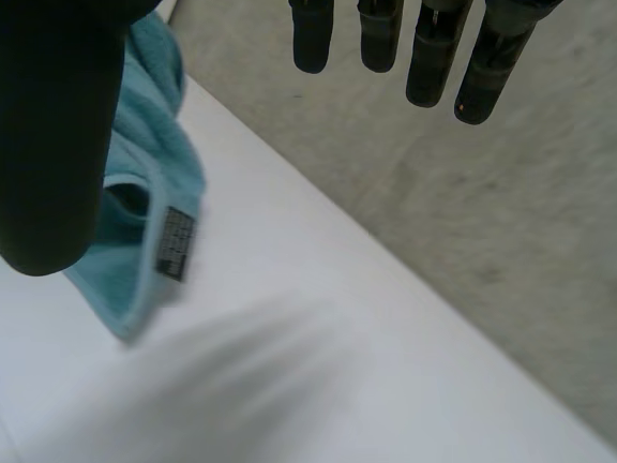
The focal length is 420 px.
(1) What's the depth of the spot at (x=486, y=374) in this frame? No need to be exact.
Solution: 53 cm
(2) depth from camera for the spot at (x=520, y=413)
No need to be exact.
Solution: 50 cm
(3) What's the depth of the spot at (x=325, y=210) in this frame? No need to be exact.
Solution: 67 cm
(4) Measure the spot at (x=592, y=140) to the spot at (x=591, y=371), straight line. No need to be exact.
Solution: 29 cm
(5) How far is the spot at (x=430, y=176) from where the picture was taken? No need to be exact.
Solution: 62 cm
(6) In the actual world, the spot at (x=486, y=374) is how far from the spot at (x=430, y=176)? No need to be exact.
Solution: 28 cm
